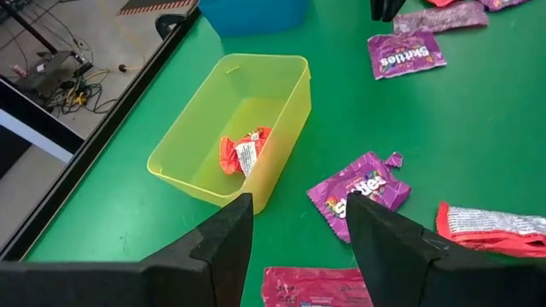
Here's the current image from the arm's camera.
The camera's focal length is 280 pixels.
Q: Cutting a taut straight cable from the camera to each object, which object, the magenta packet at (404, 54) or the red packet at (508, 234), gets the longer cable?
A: The magenta packet.
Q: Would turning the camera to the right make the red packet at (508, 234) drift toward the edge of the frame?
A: No.
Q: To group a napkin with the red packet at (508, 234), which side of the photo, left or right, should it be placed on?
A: Right.
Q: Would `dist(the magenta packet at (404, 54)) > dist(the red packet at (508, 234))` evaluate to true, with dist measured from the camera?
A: Yes.
